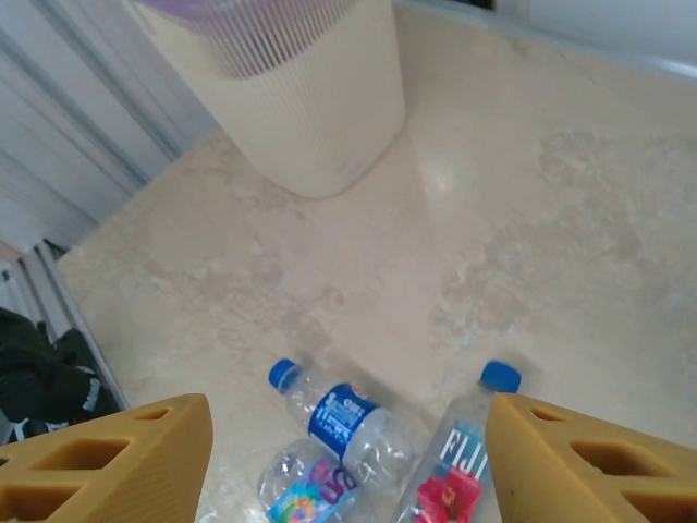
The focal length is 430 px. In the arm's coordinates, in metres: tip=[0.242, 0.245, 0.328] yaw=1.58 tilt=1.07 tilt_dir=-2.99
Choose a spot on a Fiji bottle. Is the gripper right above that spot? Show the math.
Fiji bottle: pixel (457, 474)
Where the gripper would land: (445, 500)
Offset right in the image ≈ 0.011 m
Offset up in the image ≈ 0.017 m
Image right, in the arm's axes = (cos(yaw), sin(yaw)) = (cos(1.58), sin(1.58)) = (-0.009, 1.000)
Image up, in the arm's axes = (-sin(yaw), cos(yaw)) = (-1.000, -0.009)
Move = offset right × image right + offset up × image up = 0.011 × (-0.009, 1.000) + 0.017 × (-1.000, -0.009) = (-0.017, 0.011) m
New position = tip + move = (0.242, 0.245) + (-0.017, 0.011) = (0.225, 0.256) m
Length of the move = √((-0.017)² + 0.011²) = 0.02025 m
Lined up (within 0.02 m)? 0.02025 ≥ 0.02, so no
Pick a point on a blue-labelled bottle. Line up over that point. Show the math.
Blue-labelled bottle: pixel (359, 418)
Where the gripper would land: (445, 500)
Offset right in the image ≈ -0.061 m
Offset up in the image ≈ 0.060 m
Image right, in the arm's axes = (cos(yaw), sin(yaw)) = (cos(1.58), sin(1.58)) = (-0.009, 1.000)
Image up, in the arm's axes = (-sin(yaw), cos(yaw)) = (-1.000, -0.009)
Move = offset right × image right + offset up × image up = -0.061 × (-0.009, 1.000) + 0.060 × (-1.000, -0.009) = (-0.059, -0.062) m
New position = tip + move = (0.242, 0.245) + (-0.059, -0.062) = (0.183, 0.183) m
Length of the move = √((-0.059)² + (-0.062)²) = 0.086 m
Already lined up (within 0.02 m)? 0.086 ≥ 0.02, so no
